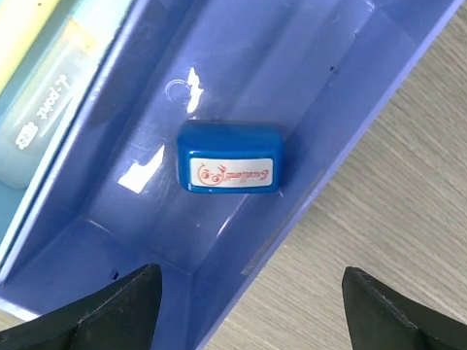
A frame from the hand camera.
lateral delta fingertips to the purple-blue bin at pixel (236, 53) Left 0.7cm.
what's the forward distance to the purple-blue bin at pixel (236, 53) from the fingertips along the approach axis 8.7cm.
